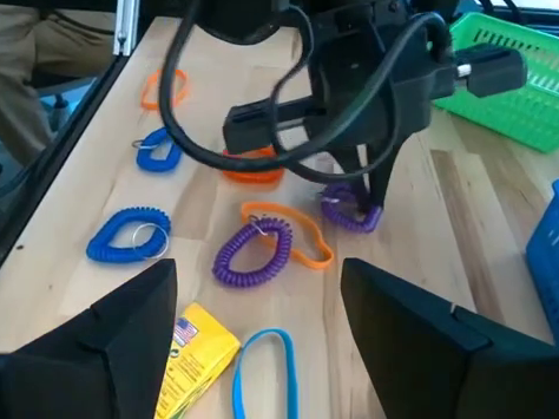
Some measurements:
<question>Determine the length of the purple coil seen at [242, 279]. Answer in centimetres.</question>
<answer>approximately 6.0cm</answer>
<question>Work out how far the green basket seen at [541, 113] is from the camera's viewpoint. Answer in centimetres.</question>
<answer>approximately 32.9cm</answer>
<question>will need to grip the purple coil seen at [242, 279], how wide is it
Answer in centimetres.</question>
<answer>approximately 3.8cm</answer>
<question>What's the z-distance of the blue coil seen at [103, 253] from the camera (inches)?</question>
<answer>approximately 10.1in</answer>
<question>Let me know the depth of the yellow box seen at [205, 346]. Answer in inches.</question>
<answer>approximately 8.3in</answer>
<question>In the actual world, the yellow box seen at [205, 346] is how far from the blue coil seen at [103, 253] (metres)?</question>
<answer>approximately 0.096m</answer>
